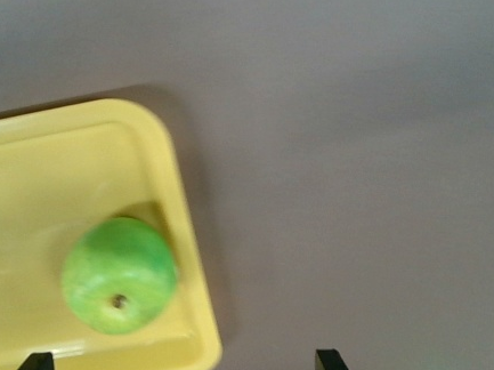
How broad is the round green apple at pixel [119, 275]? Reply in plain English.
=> Width-wise, the round green apple at pixel [119, 275] comes in at 3.1 inches.
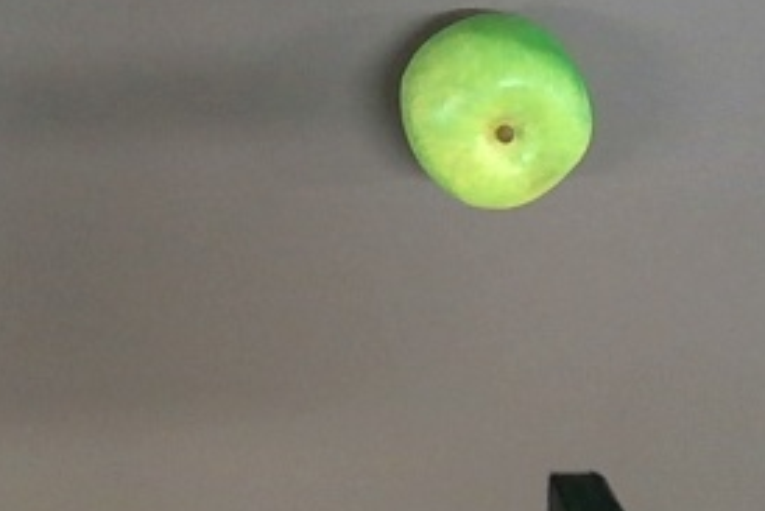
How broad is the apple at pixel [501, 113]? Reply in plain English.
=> Width-wise, the apple at pixel [501, 113] comes in at 3.2 inches.
